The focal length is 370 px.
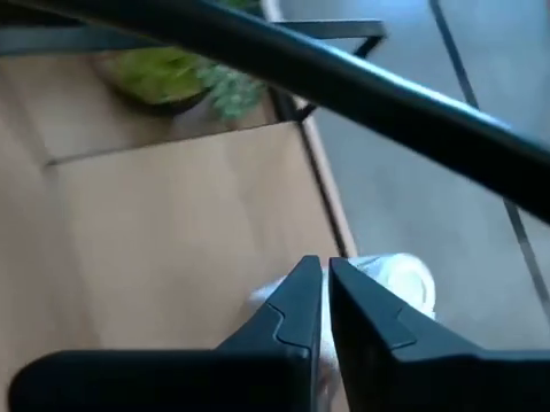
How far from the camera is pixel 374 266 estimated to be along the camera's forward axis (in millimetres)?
218

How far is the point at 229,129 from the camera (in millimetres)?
358

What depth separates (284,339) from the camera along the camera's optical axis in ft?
0.197

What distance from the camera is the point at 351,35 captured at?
0.212 m

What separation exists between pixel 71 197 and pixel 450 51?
2.045 metres

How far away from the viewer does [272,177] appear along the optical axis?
0.318 m

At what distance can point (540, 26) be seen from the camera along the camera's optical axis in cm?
217.3

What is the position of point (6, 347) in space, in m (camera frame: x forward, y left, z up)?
(0.264, 0.187, -0.099)

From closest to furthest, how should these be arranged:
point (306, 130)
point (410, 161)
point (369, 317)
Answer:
point (369, 317)
point (306, 130)
point (410, 161)

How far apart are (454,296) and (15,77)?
1611 millimetres

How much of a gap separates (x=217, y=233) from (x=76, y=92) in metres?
0.171

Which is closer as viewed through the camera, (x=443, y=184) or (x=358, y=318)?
(x=358, y=318)

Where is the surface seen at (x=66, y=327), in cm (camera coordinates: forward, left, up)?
(27.9, 15.4, -9.0)

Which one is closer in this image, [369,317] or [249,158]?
[369,317]

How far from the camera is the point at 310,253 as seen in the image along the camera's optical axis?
315 mm

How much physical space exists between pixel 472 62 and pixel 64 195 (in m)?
2.122

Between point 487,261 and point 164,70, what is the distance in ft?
5.707

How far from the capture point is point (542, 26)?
7.145 ft

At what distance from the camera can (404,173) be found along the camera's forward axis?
1561 millimetres

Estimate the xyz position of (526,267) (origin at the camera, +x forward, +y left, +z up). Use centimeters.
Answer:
(172.0, -120.4, -29.7)

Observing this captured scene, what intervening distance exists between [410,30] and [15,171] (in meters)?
1.898

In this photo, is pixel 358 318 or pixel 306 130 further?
pixel 306 130

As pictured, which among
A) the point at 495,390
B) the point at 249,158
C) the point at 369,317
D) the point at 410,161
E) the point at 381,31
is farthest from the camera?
the point at 410,161
